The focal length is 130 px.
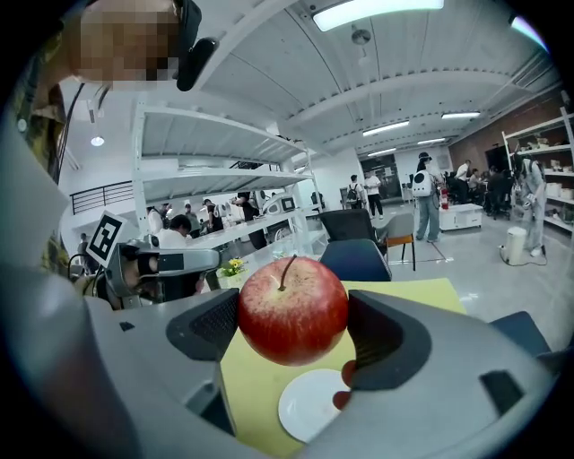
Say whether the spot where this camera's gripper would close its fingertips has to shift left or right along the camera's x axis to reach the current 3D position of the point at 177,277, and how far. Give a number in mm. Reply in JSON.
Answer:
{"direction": "left", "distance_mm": 143}

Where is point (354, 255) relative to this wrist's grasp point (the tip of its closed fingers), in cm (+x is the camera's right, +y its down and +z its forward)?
(37.9, 11.2, 62.7)

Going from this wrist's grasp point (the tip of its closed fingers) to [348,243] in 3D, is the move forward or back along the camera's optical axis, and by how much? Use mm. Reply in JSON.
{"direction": "forward", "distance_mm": 684}

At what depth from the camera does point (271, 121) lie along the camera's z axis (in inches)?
80.31

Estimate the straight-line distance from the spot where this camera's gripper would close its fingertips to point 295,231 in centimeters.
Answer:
229.0

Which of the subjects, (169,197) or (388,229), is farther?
(388,229)

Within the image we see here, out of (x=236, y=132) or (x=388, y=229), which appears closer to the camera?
(x=236, y=132)

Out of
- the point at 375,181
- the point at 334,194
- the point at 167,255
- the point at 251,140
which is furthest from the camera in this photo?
the point at 334,194

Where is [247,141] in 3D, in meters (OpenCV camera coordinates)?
(-0.436, -0.878, 1.222)

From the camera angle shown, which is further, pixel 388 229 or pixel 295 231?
pixel 295 231

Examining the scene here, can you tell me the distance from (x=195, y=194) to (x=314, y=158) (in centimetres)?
540.7

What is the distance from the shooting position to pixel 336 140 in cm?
385.2

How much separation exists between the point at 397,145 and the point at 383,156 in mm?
761

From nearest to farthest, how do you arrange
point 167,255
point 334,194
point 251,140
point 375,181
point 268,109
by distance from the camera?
1. point 167,255
2. point 251,140
3. point 268,109
4. point 375,181
5. point 334,194

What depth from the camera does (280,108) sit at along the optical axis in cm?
202.1

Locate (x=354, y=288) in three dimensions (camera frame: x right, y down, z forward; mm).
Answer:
(241, 231, 455)

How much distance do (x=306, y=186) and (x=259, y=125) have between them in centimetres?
400.3

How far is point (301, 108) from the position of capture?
215.2cm

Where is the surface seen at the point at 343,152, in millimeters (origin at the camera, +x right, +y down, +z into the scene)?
(2097, -2904, 4737)

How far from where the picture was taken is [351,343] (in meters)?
0.25

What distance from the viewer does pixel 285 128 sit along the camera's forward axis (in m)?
2.43

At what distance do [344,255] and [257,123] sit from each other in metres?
2.49

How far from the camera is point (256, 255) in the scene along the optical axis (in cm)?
153.8

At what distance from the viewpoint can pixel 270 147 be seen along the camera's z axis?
4.975 ft

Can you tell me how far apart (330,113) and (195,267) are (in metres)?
3.56

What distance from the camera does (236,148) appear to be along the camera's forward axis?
4.286ft

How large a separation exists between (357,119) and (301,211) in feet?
10.57
